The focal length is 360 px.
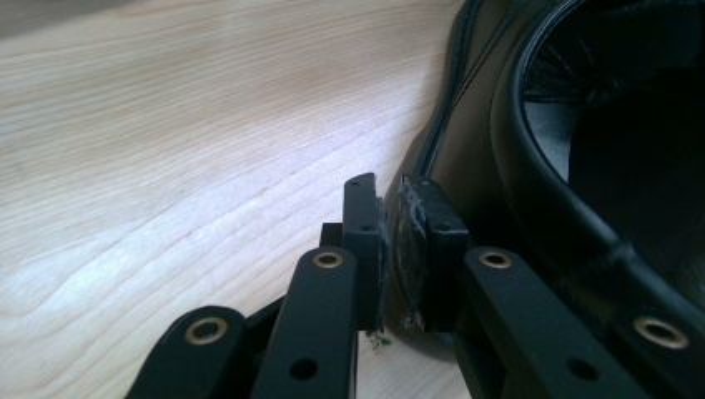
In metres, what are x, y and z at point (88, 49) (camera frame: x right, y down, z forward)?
(-0.112, -0.064, 0.152)

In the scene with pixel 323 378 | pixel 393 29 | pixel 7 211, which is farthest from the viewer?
pixel 393 29

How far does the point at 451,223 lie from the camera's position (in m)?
0.08

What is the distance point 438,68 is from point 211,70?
4.52 inches

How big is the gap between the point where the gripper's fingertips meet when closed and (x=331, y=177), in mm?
56

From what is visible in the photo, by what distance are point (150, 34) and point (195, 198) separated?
8.0 centimetres

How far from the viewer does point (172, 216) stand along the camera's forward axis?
0.14 meters

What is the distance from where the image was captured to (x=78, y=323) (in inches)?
4.91

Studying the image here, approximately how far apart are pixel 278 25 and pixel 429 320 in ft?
0.52

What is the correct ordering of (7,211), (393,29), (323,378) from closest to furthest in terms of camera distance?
(323,378)
(7,211)
(393,29)

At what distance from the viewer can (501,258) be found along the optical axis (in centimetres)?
7.4

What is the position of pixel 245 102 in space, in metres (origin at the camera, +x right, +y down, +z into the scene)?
(-0.048, -0.044, 0.162)

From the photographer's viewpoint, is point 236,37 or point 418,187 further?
point 236,37

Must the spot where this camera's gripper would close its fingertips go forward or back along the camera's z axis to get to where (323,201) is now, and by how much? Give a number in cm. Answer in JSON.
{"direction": "forward", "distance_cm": 4.7}

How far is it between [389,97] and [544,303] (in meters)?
0.14

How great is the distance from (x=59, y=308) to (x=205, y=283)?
48 millimetres

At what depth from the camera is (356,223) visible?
85mm

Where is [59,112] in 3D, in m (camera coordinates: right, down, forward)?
(-0.117, -0.035, 0.142)

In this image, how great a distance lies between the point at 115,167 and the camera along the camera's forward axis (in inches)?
5.57

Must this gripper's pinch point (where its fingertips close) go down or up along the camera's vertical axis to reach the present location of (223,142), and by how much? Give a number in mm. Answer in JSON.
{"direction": "up", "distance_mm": 27}

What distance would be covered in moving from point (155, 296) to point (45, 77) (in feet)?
0.33

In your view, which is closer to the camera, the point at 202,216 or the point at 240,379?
the point at 240,379

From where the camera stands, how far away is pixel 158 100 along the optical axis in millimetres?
153

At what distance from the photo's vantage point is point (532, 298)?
0.06 metres

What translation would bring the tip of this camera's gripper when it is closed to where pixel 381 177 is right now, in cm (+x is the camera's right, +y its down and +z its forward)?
(0.4, -1.2, 5.7)

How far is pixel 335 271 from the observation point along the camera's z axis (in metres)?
0.07

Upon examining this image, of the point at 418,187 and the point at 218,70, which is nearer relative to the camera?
the point at 418,187
